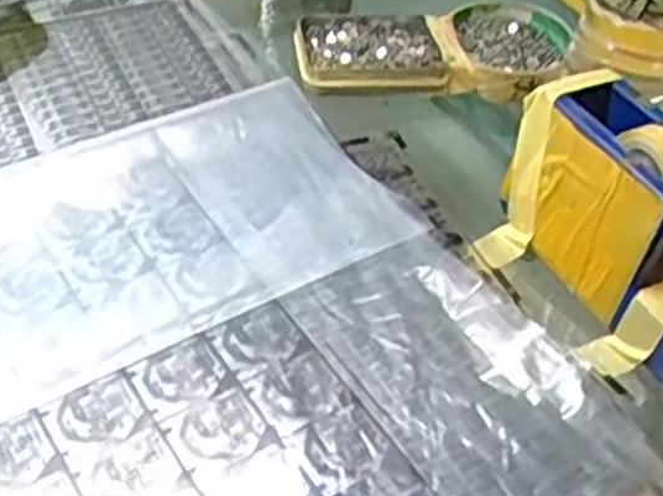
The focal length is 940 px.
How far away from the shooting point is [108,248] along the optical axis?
1.475 ft

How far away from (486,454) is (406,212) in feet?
0.467

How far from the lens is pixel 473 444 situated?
39.3 cm

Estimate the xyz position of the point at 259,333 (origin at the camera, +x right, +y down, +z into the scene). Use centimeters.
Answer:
(-3.3, 3.8, 42.5)

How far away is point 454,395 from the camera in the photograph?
411 mm

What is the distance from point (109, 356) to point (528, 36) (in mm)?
364

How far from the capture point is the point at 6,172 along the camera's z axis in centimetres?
48.2

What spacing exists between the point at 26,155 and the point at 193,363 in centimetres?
16.8

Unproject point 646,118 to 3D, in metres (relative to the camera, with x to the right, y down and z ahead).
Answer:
(0.143, -0.059, 0.438)

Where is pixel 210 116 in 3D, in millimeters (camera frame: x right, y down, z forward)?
(-68, -73, 523)

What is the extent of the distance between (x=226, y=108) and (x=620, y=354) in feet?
0.805

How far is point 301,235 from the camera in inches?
18.46

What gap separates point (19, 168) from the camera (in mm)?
485

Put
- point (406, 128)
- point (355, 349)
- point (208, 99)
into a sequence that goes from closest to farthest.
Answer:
point (355, 349), point (208, 99), point (406, 128)

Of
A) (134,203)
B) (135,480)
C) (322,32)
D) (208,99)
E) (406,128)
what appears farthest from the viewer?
(406,128)

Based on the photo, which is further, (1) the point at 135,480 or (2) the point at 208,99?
(2) the point at 208,99

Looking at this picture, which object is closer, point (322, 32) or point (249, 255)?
point (249, 255)

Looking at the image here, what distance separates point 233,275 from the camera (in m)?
0.447

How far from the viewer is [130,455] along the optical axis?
373 millimetres

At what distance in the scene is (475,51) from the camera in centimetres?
60.2

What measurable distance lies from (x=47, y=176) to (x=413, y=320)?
20.2 centimetres

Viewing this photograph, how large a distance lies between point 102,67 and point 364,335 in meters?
0.249

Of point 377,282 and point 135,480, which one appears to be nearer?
point 135,480
